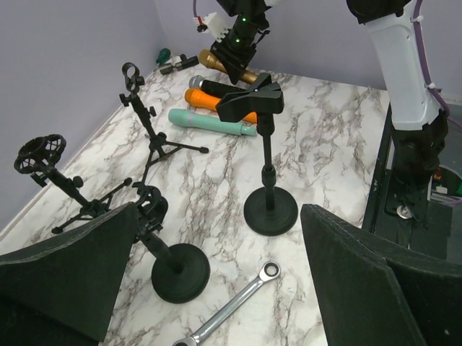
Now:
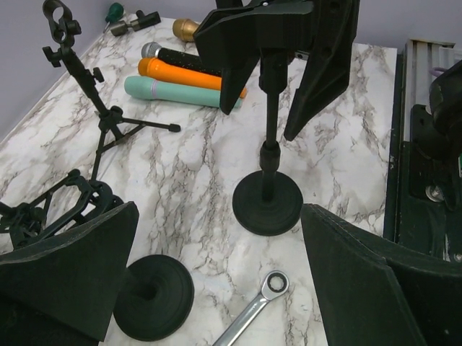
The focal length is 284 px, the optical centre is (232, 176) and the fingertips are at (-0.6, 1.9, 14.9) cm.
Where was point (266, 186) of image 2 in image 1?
[267, 198]
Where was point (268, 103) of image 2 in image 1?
[264, 141]
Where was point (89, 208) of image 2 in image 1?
[145, 203]
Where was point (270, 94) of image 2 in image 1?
[264, 136]
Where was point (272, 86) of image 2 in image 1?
[265, 131]
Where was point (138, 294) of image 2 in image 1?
[170, 267]
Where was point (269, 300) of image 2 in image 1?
[264, 281]
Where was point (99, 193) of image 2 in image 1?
[152, 194]
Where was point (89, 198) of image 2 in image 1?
[146, 196]
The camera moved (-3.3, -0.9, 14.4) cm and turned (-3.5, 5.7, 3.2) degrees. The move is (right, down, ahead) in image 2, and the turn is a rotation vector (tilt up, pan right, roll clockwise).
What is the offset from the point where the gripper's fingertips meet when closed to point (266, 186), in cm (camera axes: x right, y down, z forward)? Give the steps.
In image 1: (267, 198)
Lens distortion: small
Without the rotation = (267, 198) rotated by (3.5, -5.7, -3.2) degrees = (239, 179)
Parallax in x = 239 - 266 = -27 px
Pixels from centre = 239 - 232 = 7 px
Depth = (focal length · move right - pixels from centre · move ahead) / parallax = (284 · (-3.3) - 7 · 14.4) / (-27) = (-937.2 - 100.8) / (-27) = -1038 / (-27) = 38.4 cm
Right of the camera = (x - centre x) · depth / focal length = (266 - 232) · 38.4 / 284 = 4.6 cm
Down from the camera = (y - centre y) · depth / focal length = (186 - 176) · 38.4 / 284 = 1.4 cm
Offset = (right, down, depth) - fingertips = (4.6, 1.4, 38.4) - (-0.6, 1.9, 14.9) = (5.2, -0.5, 23.5) cm
Between the fingers? no
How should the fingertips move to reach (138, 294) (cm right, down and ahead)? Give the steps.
In image 1: (170, 267)
Lens distortion: small
Without the rotation = (170, 267) rotated by (3.5, -5.7, -3.2) degrees = (146, 254)
Parallax in y = 254 - 294 = -40 px
Pixels from centre = 254 - 176 = 78 px
Depth = (focal length · move down - pixels from centre · move ahead) / parallax = (284 · (-0.9) - 78 · 14.4) / (-40) = (-255.6 - 1123.2) / (-40) = -1378.8 / (-40) = 34.5 cm
Right of the camera ≈ -11.6 cm
Down from the camera ≈ 14.5 cm
Offset = (right, down, depth) - fingertips = (-11.6, 14.5, 34.5) - (-0.6, 1.9, 14.9) = (-11.0, 12.6, 19.6) cm
Between the fingers? no
